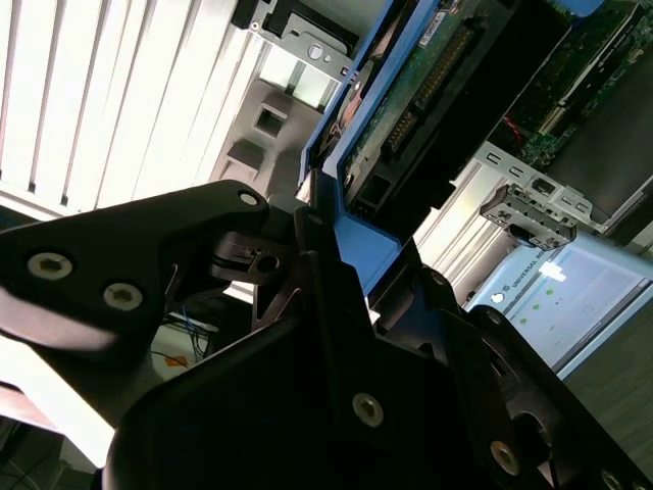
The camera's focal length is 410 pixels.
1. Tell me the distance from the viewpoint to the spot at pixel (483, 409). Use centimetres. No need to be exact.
Looks like 8cm.
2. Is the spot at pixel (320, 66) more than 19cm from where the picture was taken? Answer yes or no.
yes
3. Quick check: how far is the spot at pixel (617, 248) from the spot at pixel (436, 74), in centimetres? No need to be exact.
That's roughly 53cm.
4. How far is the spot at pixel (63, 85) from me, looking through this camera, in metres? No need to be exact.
The camera is 0.44m from the spot at pixel (63, 85).
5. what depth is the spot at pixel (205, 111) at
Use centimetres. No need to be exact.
45cm.
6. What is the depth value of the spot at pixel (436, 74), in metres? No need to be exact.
Roughly 0.12m.
